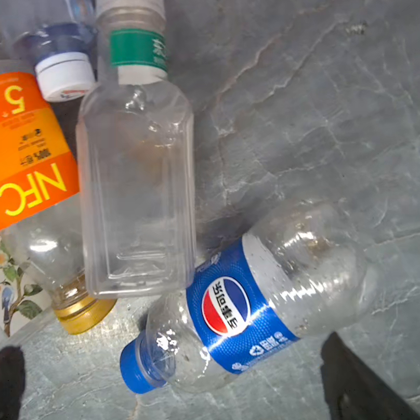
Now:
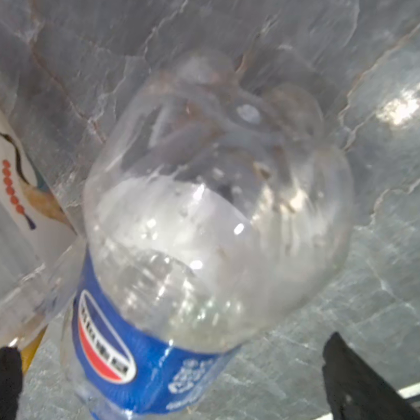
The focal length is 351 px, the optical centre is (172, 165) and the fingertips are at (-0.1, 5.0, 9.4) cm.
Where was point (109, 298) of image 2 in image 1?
[256, 280]
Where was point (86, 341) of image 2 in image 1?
[212, 304]
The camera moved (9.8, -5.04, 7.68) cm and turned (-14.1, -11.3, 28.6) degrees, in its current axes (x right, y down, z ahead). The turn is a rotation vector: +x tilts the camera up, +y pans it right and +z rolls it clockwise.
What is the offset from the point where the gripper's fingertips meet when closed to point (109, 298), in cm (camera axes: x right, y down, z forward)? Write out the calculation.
Match in image 1: (256, 280)
Lens distortion: small
Without the rotation = (256, 280) rotated by (14.1, 11.3, -28.6) degrees = (354, 125)
Disparity in x = 354 - 109 = 245 px
Pixels from centre = 354 - 172 = 182 px
Depth = (focal length * move right - pixels from centre * move ahead) / disparity = (351 * 9.8 - 182 * 7.68) / 245 = (3439.8 - 1397.76) / 245 = 2042.04 / 245 = 8.3 cm
Right of the camera: about -1.5 cm
Down from the camera: about 3.0 cm
From the fingertips = (right, down, depth) - fingertips = (-1.5, 3.0, 8.3) - (-0.1, 5.0, 9.4) = (-1.4, -2.0, -1.1) cm
Between the fingers? no
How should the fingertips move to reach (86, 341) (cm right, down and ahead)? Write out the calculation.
Match in image 1: (212, 304)
Lens distortion: small
Without the rotation = (212, 304) rotated by (14.1, 11.3, -28.6) degrees = (320, 167)
Disparity in x = 320 - 86 = 234 px
Pixels from centre = 320 - 172 = 148 px
Depth = (focal length * move right - pixels from centre * move ahead) / disparity = (351 * 9.8 - 148 * 7.68) / 234 = (3439.8 - 1136.64) / 234 = 2303.16 / 234 = 9.8 cm
Right of the camera: about -2.4 cm
Down from the camera: about 4.6 cm
From the fingertips = (right, down, depth) - fingertips = (-2.4, 4.6, 9.8) - (-0.1, 5.0, 9.4) = (-2.3, -0.4, 0.4) cm
Between the fingers? maybe
